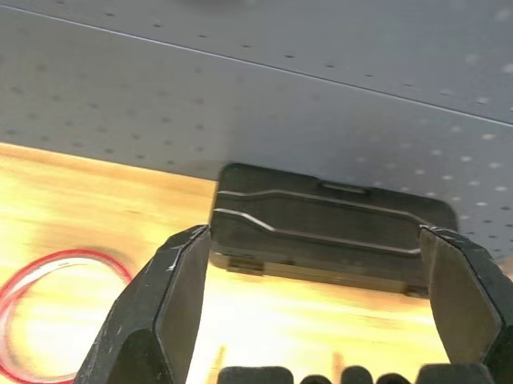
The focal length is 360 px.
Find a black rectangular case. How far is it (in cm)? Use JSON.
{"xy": [324, 230], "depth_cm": 26.6}
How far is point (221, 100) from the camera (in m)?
0.235
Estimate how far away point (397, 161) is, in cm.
27.4
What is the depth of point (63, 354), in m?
0.221
